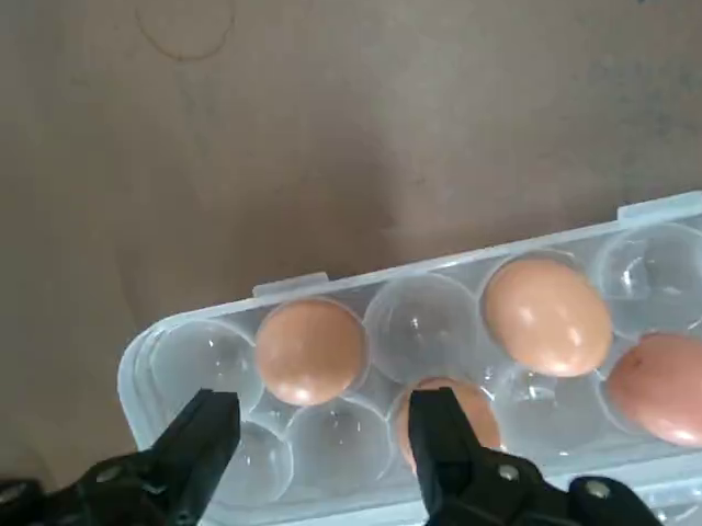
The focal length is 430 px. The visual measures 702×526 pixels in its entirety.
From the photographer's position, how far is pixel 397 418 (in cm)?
18.7

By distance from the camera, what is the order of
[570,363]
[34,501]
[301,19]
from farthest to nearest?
[301,19], [570,363], [34,501]

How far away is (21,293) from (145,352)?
0.278ft

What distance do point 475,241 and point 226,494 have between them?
6.65 inches

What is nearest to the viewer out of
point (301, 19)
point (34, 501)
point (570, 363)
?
point (34, 501)

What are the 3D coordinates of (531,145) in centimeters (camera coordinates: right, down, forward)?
(7.8, -5.4, 18.6)

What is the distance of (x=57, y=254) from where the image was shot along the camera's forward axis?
0.201 m

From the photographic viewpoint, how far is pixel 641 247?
0.567 ft

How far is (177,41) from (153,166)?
0.054 metres

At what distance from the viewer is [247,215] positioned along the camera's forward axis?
0.195m

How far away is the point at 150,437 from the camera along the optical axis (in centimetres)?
18.2

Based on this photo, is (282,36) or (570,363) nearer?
(570,363)

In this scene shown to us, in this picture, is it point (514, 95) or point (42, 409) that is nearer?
point (514, 95)

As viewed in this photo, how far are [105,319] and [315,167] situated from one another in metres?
0.128

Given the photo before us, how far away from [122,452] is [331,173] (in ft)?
0.607

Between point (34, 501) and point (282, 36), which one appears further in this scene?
point (282, 36)

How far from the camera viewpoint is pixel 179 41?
179mm

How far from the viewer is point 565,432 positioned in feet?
0.638

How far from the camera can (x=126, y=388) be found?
6.80 inches

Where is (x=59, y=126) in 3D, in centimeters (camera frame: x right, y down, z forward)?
(-13.2, -6.3, 18.8)

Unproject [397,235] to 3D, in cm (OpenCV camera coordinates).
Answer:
(2.0, -1.5, 19.6)

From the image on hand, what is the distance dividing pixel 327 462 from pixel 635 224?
0.168m

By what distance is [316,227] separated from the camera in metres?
0.196
